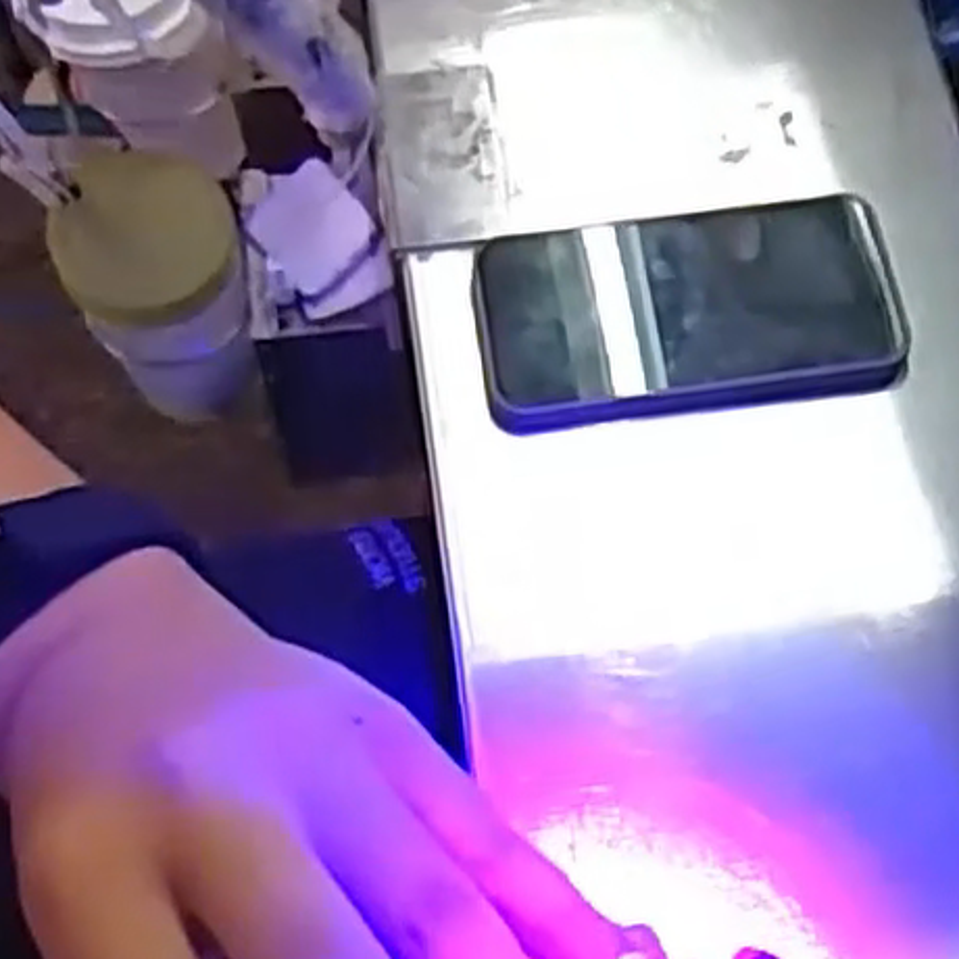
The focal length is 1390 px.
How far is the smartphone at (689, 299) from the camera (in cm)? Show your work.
Opposite edges: (481, 340), (894, 288)
True size across the line of sight ≈ 16.0 cm
Size in the image = √((894 - 481)² + (340 - 288)²) = 416 px
Depth = focal length · true size / size in the image = 1390 · 16.0 / 416 = 53.5 cm
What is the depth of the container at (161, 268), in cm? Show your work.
Opposite edges: (174, 156), (176, 421)
True size across the line of sight ≈ 11.9 cm
Size in the image = √((176 - 174)² + (421 - 156)²) = 265 px
Depth = focal length · true size / size in the image = 1390 · 11.9 / 265 = 62.4 cm
